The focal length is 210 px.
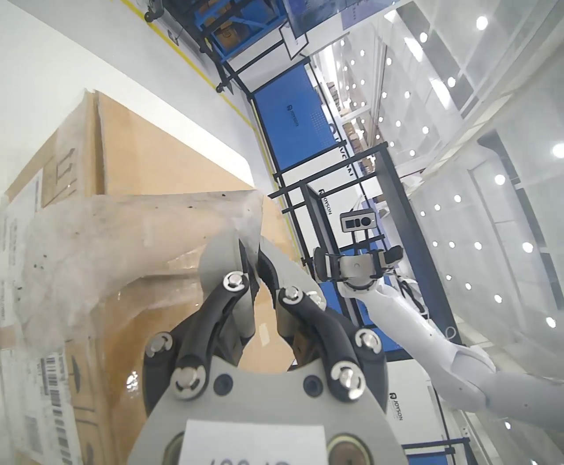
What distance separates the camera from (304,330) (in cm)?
7.8

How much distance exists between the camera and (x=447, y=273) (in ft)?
15.81

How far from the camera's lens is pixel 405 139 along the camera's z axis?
4686 mm

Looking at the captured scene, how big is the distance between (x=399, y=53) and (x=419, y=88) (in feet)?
2.45

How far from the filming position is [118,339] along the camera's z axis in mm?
94

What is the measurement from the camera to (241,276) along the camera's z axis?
0.09 meters

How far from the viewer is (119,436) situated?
82 mm

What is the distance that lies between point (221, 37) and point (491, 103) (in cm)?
456.6

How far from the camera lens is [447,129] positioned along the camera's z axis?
12.234ft

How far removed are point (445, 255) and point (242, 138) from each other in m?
5.22

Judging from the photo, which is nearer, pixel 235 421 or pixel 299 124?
pixel 235 421

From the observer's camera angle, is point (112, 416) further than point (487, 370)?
No

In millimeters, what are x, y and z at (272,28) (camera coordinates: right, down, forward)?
(46, -2670, 2554)

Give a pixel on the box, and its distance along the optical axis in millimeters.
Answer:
(146, 153), 153 millimeters

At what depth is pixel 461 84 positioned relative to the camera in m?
3.42

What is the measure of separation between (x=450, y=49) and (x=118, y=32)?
495.0cm

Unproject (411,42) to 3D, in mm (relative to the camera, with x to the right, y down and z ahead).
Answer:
(2490, -3402, 3372)

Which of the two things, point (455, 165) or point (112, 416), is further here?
point (455, 165)
